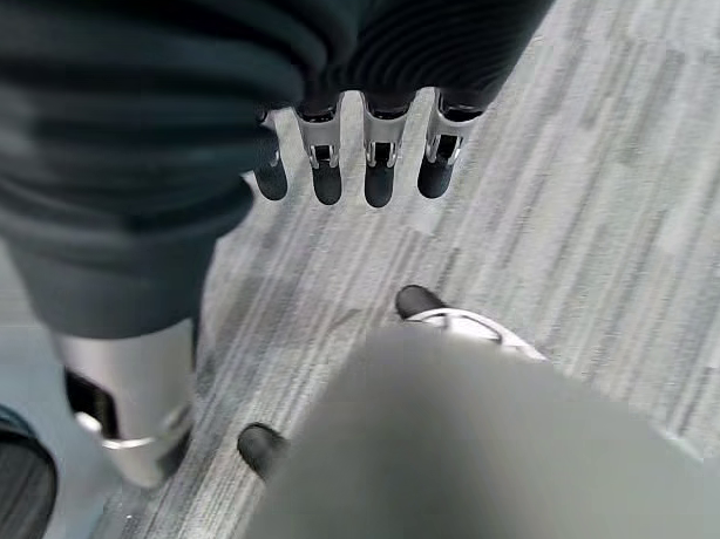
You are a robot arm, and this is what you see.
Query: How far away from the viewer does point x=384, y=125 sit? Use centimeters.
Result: 13.4 centimetres
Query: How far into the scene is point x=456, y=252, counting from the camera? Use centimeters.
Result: 59.5 centimetres
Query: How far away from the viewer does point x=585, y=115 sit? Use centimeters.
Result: 61.0 centimetres
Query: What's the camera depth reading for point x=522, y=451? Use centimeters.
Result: 13.3 centimetres
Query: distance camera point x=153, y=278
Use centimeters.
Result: 5.9 centimetres
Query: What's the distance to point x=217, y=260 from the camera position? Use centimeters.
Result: 60.3 centimetres
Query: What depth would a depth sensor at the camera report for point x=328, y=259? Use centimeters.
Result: 59.7 centimetres
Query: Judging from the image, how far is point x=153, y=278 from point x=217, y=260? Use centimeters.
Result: 58.1 centimetres
